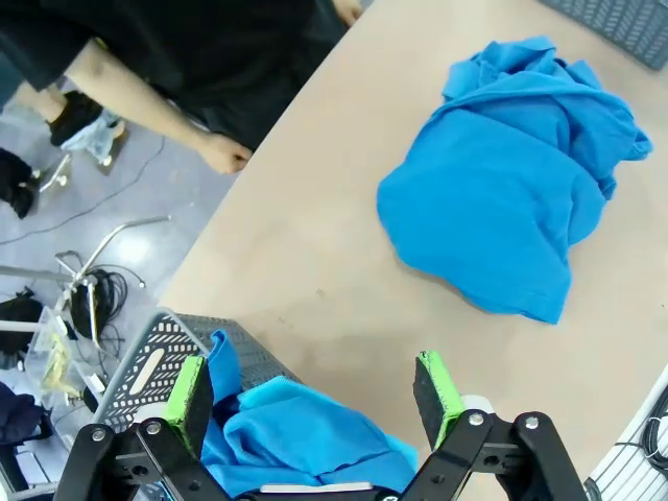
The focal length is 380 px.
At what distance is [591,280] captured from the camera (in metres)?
0.36

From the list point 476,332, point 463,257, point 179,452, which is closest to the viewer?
point 179,452

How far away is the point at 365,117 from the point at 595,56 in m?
0.34

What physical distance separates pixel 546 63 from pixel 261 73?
44.1 cm

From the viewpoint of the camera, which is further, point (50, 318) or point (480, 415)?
point (50, 318)

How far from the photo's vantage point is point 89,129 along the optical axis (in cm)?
153.8

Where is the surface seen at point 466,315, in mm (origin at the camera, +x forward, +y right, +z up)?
(393, 142, -70)

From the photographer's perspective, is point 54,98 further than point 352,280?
Yes

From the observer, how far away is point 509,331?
377 millimetres

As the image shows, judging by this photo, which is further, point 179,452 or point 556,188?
point 556,188

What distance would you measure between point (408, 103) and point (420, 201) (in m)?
0.17

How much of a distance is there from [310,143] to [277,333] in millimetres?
243

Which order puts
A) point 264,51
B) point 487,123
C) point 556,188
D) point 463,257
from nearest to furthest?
point 556,188 → point 487,123 → point 463,257 → point 264,51

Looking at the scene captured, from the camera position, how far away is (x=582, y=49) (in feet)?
1.25

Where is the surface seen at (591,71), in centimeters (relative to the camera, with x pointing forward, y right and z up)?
(31.9, 28.5, 20.1)

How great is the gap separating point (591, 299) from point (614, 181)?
14.7 cm

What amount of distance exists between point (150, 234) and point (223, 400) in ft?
5.05

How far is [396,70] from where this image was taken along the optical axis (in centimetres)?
45.3

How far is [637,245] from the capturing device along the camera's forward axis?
34.1cm

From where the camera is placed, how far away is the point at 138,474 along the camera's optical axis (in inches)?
3.21

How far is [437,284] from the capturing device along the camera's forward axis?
16.02 inches

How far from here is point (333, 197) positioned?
0.46 m

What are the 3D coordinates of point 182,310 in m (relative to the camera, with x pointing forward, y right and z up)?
(0.498, -0.215, -0.082)
